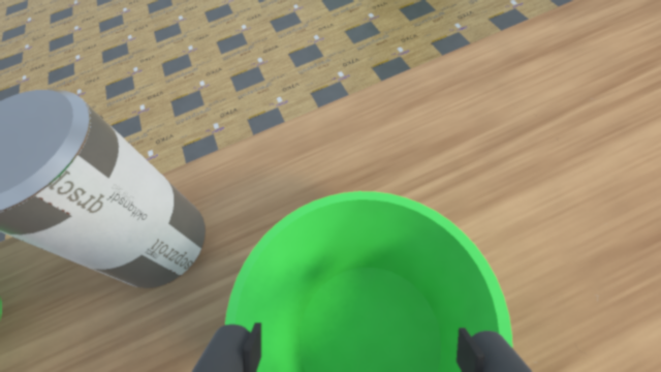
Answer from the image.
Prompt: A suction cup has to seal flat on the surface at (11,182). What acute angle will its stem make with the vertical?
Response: 1 deg

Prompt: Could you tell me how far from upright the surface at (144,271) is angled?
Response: 0 deg

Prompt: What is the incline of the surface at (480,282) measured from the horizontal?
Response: 79 deg

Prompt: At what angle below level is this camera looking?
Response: 59 deg

